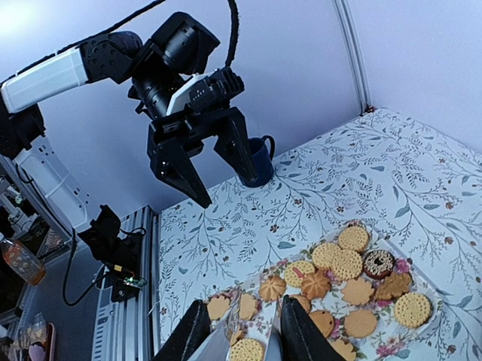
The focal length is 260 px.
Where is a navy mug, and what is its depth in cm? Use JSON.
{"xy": [261, 158], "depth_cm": 55.4}
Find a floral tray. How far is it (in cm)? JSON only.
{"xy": [390, 338], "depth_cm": 23.1}
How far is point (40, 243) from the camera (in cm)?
93.8
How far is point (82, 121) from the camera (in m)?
0.558
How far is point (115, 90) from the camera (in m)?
0.550
